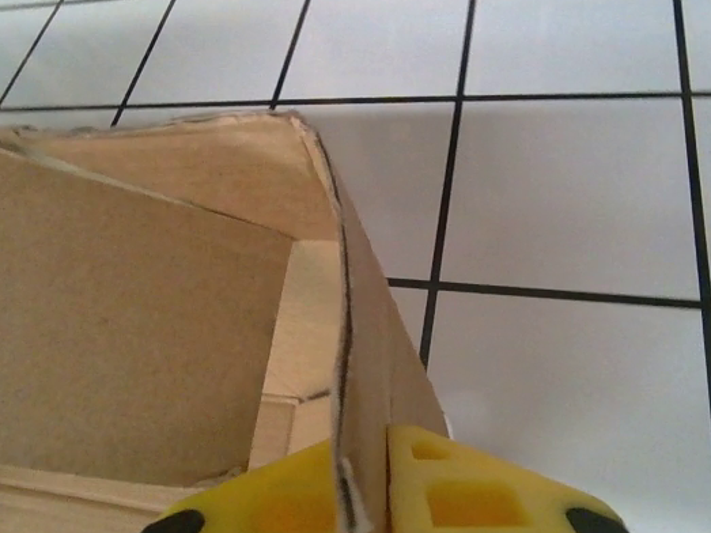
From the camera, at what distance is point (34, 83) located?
0.352 metres

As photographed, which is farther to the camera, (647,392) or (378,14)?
(378,14)

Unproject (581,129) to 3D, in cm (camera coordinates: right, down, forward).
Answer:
(10.1, -6.1, 23.5)

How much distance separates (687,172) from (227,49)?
0.254 m

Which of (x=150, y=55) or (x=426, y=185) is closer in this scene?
(x=426, y=185)

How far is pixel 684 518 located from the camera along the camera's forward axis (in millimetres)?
164

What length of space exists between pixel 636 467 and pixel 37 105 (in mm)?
378

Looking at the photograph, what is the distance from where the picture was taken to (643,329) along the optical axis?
192mm

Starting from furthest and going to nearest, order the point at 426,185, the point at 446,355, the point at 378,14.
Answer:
the point at 378,14 > the point at 426,185 > the point at 446,355

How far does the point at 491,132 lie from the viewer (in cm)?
24.6

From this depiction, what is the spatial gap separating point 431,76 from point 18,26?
1.040 feet

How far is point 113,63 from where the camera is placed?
341mm

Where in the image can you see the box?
(113,307)

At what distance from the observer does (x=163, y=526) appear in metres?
0.061

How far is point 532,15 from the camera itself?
0.892ft

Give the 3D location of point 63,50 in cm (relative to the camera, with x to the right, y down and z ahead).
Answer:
(-19.7, -14.5, 36.1)

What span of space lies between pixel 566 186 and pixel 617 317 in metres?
0.060

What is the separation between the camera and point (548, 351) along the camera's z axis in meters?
0.197
